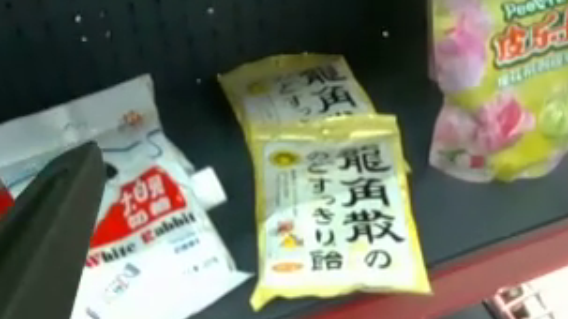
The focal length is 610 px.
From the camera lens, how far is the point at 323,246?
0.46 m

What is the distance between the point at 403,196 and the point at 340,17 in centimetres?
24.1

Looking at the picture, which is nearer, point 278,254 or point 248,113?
point 278,254

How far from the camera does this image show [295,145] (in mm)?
552

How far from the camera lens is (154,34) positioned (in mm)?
595

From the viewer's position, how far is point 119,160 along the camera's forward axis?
1.644ft

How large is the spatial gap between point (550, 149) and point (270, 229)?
0.26m

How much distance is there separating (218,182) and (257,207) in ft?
0.13

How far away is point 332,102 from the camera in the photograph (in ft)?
1.95

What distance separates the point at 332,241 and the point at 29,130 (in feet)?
0.86

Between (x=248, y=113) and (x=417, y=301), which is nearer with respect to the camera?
(x=417, y=301)

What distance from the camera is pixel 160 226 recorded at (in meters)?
0.47

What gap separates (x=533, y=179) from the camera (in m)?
0.55

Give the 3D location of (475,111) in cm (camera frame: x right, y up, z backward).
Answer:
(15.5, 3.8, -49.9)

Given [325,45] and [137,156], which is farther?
[325,45]

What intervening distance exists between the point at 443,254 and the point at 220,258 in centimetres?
17.9

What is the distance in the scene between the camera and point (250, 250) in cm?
48.4

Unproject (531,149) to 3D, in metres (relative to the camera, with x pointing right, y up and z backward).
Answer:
(0.213, 0.008, -0.524)

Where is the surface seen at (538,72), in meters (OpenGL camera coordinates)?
(0.205, 0.069, -0.493)

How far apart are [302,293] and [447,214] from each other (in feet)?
0.51

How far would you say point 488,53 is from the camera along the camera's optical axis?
47.7 centimetres
